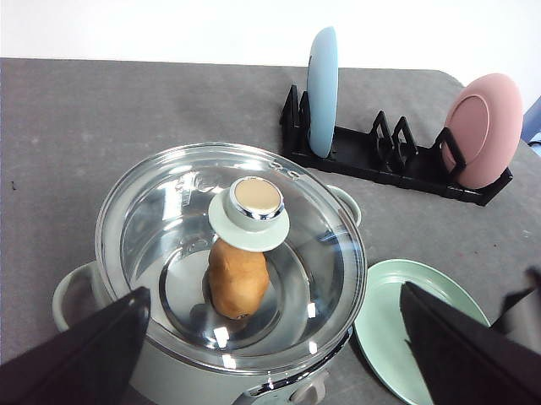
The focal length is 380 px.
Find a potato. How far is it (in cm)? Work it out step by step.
Location: (237, 270)
Endpoints: (208, 273), (264, 291)
Size in the image = sqrt((264 - 208)^2 + (291 - 273)^2) = 59 px
Actual size ≈ 6.0 cm
Depth = focal length * actual size / size in the image = 380 * 6.0 / 59 = 38.6 cm
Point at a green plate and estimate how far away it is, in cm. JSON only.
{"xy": [380, 329], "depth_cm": 49.0}
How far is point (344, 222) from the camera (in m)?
0.41
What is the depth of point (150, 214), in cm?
38.6
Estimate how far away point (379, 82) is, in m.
0.97
